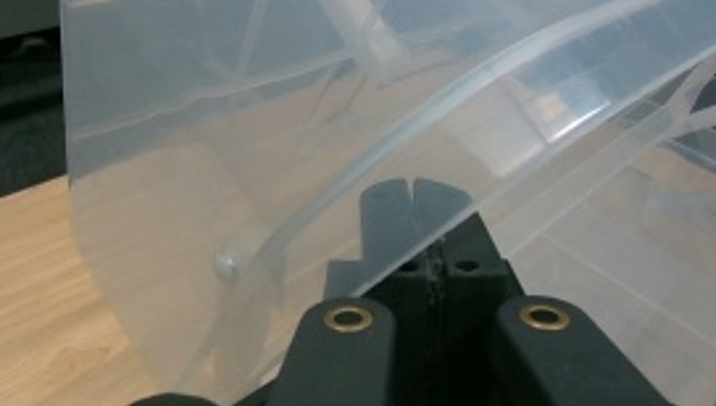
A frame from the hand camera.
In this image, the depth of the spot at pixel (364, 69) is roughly 0.095 metres.
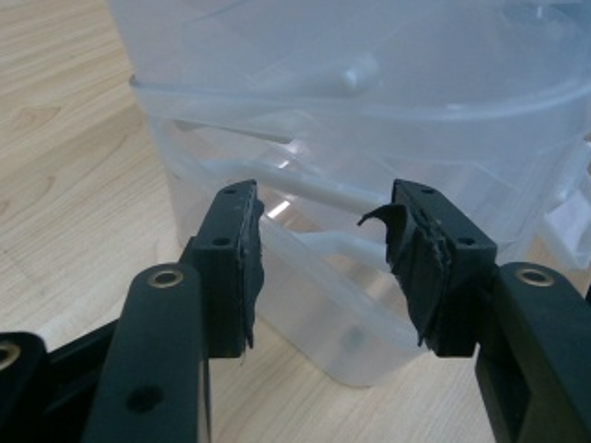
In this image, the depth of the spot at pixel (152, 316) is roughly 0.064 metres.
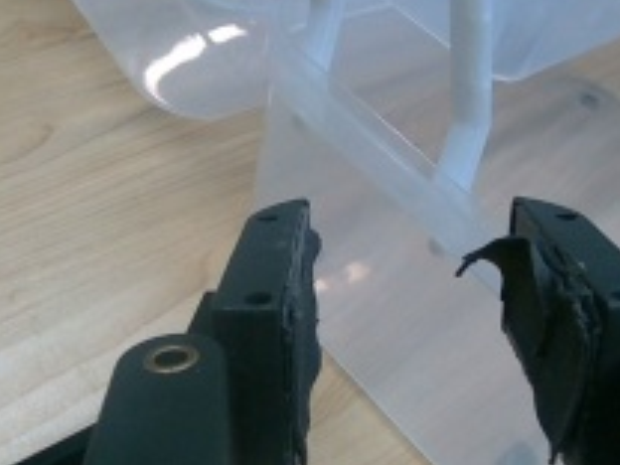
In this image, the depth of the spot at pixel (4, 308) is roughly 0.235 metres.
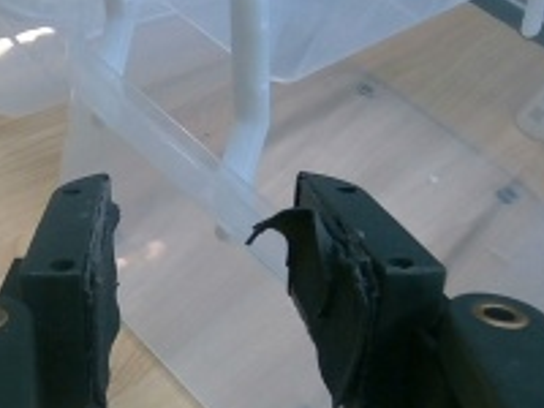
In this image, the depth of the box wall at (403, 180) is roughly 0.394 metres.
